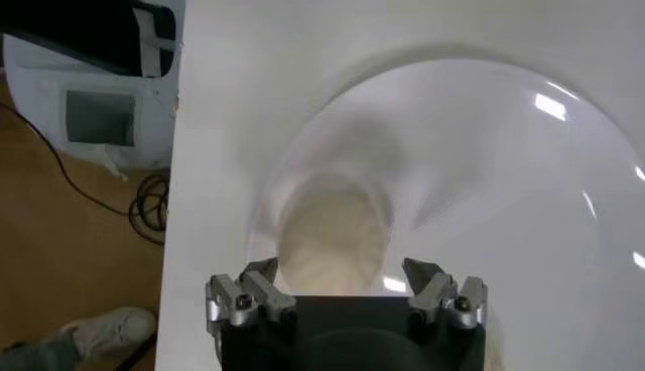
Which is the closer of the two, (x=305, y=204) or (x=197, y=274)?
(x=305, y=204)

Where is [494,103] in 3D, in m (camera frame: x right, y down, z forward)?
(0.131, -0.065, 0.255)

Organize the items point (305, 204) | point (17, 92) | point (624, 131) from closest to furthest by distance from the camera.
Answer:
point (305, 204), point (624, 131), point (17, 92)

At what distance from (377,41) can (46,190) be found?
1159mm

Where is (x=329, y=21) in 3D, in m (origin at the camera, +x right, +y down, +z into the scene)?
(0.002, -0.139, 0.276)

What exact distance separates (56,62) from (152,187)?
38.5cm

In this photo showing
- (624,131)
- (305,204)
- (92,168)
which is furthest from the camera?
(92,168)

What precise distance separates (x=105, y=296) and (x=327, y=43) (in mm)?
1086

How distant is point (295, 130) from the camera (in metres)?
0.276

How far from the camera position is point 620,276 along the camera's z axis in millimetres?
264

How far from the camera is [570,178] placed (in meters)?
0.264

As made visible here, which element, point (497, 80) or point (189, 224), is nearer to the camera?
point (497, 80)

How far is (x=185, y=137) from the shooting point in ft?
0.911

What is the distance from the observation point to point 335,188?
10.44 inches

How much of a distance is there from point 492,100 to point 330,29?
143 millimetres

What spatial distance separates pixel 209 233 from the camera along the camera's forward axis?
0.276 metres

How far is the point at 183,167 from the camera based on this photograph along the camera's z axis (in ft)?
0.911

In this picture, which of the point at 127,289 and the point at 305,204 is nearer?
the point at 305,204

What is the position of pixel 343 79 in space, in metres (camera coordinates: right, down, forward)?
(0.014, -0.090, 0.276)

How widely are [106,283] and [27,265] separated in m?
0.249

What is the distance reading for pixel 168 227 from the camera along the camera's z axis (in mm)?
277

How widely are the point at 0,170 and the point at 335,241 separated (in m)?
1.271

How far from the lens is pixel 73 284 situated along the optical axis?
99.8 cm
